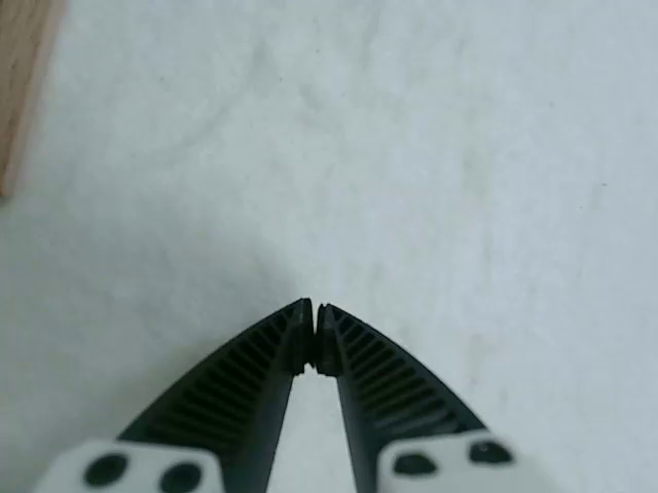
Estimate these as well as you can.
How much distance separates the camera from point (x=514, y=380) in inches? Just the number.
7
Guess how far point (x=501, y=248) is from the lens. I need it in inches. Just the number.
7
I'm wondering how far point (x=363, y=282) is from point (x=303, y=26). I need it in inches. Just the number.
3
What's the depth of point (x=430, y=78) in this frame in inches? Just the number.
6
